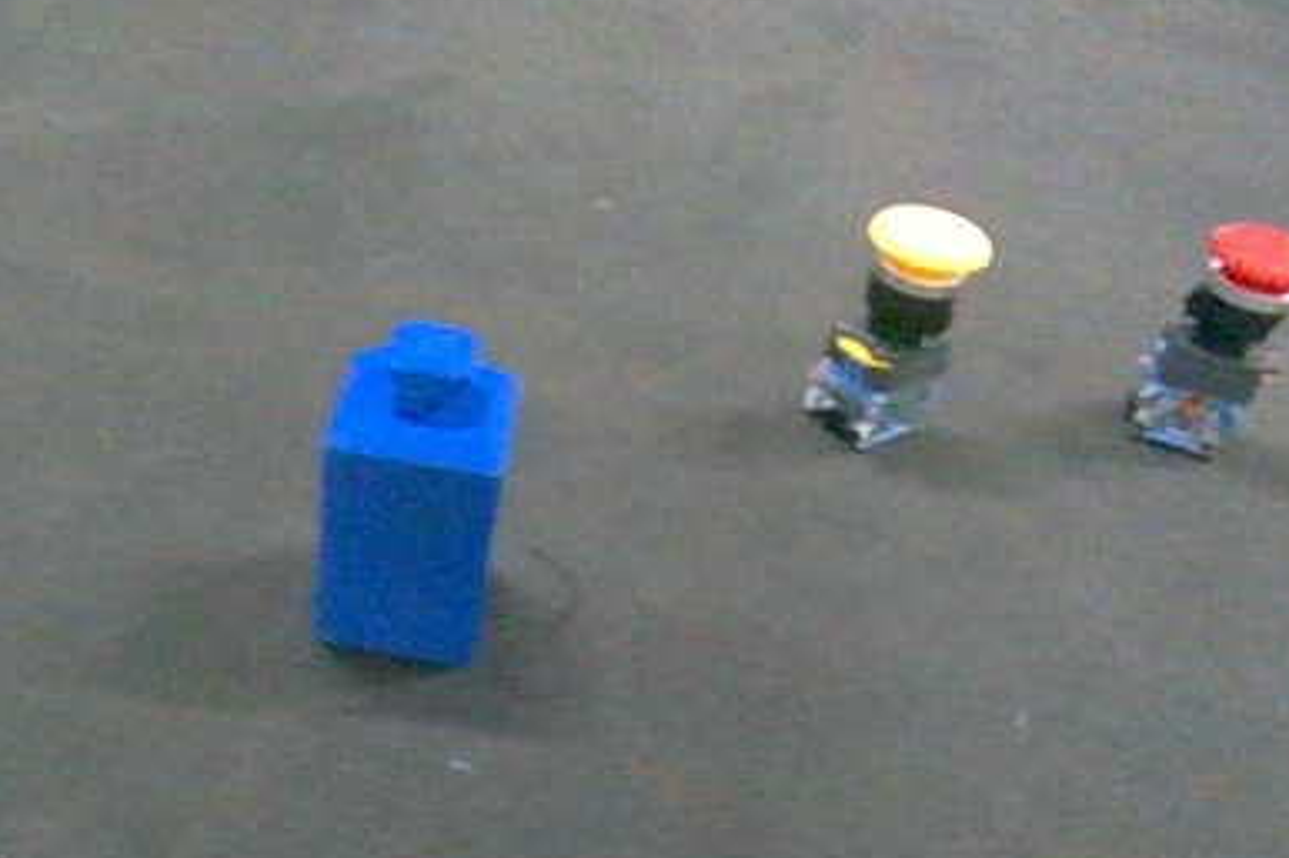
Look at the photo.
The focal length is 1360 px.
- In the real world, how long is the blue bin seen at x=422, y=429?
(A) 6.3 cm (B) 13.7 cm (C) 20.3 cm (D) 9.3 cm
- (D) 9.3 cm
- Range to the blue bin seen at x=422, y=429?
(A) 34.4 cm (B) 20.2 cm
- (A) 34.4 cm
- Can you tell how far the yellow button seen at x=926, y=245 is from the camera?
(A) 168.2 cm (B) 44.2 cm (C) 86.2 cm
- (B) 44.2 cm
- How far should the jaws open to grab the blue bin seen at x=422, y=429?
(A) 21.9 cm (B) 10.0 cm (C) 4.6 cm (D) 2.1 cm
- (C) 4.6 cm
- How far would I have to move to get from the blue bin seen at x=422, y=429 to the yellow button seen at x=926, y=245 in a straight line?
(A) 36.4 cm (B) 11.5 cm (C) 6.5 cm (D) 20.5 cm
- (D) 20.5 cm
